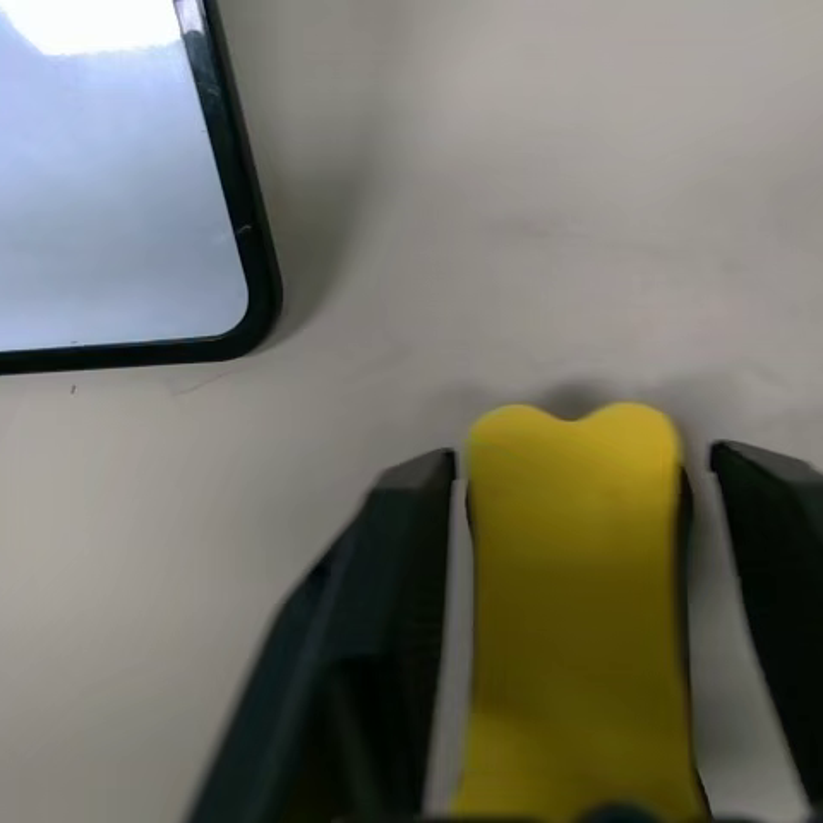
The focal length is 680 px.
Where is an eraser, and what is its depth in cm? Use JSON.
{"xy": [573, 585], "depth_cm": 9.2}
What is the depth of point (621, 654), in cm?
8.9
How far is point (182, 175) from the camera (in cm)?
9.6
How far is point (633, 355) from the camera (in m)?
0.12
